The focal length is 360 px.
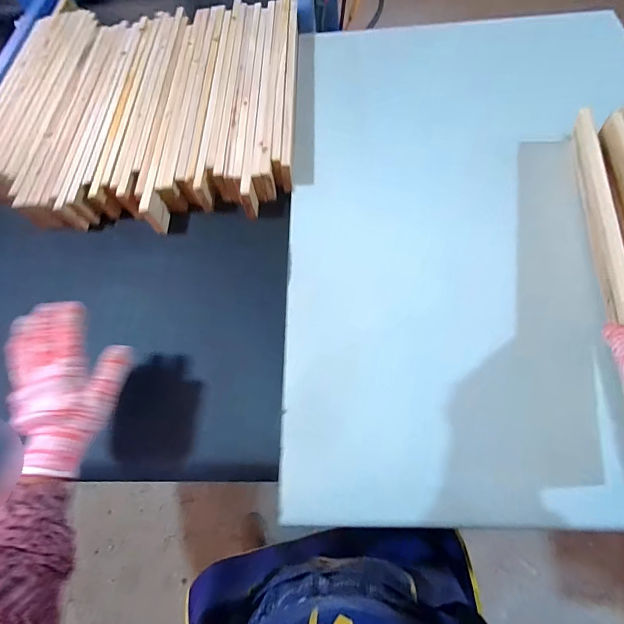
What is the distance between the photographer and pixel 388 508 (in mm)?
413

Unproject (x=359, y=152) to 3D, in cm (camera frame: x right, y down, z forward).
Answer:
(8.9, -29.6, 66.5)

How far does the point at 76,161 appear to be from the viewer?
617 mm

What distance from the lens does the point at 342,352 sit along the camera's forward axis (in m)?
0.497

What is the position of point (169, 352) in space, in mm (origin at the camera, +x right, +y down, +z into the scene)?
(-202, 57, 518)

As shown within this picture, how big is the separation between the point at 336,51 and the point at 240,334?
0.595 meters

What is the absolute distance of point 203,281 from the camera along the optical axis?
1.832 ft

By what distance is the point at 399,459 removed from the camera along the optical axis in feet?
1.424

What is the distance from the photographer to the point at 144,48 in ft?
2.421

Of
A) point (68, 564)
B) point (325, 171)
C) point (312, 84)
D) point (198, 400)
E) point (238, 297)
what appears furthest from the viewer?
point (312, 84)

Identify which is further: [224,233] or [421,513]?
[224,233]

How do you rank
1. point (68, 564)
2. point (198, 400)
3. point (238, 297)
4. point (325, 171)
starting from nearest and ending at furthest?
point (68, 564) → point (198, 400) → point (238, 297) → point (325, 171)

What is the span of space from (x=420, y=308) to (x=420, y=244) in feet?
0.375

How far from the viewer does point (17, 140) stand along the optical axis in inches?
25.58

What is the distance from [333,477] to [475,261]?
1.191 feet

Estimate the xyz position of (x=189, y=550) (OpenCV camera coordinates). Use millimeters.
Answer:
(-391, 764, 1172)

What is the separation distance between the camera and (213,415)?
50.4 cm

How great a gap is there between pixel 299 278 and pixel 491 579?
1.151 meters

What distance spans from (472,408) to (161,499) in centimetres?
118.9

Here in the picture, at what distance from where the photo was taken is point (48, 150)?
0.634 meters

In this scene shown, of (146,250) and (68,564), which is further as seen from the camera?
(146,250)

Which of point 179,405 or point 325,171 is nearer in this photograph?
point 179,405

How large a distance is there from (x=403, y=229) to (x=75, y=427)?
20.24 inches
